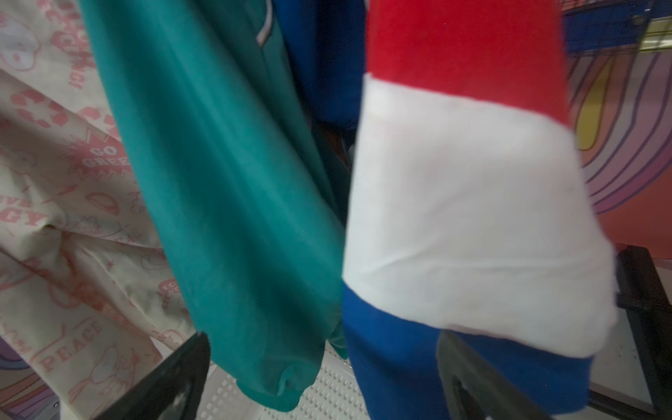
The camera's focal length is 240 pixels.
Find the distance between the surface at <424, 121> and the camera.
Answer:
8.2 cm
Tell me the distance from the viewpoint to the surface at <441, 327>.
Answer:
9.5 cm
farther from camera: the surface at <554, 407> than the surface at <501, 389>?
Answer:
yes
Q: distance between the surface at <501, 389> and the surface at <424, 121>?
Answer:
7.7 cm
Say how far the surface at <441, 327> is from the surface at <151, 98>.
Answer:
15.5 cm
